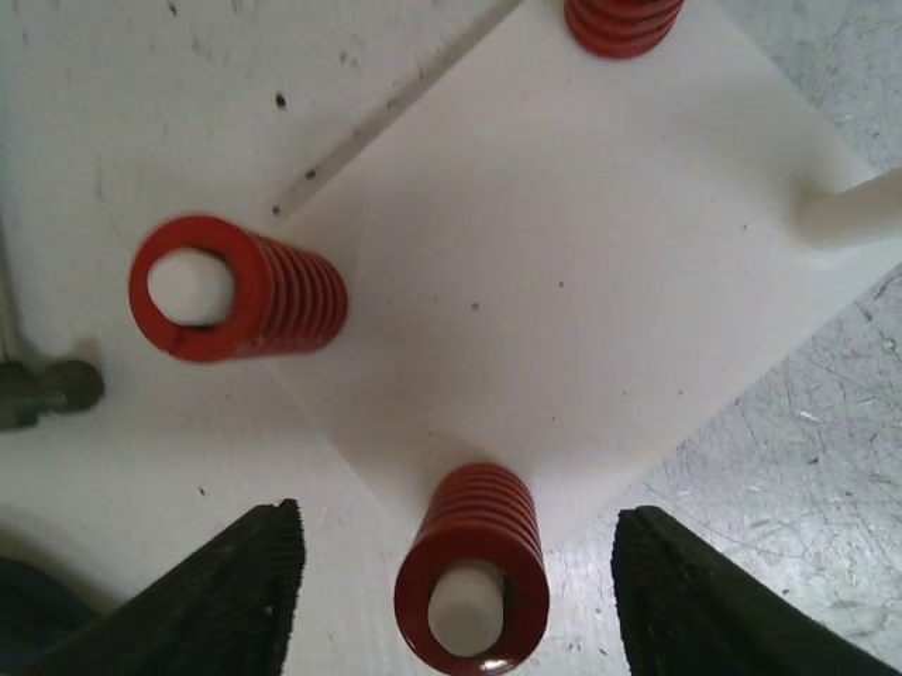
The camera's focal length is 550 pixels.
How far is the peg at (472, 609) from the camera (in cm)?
9.8
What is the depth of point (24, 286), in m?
0.182
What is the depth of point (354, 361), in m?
0.161
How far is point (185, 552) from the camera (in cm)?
17.9
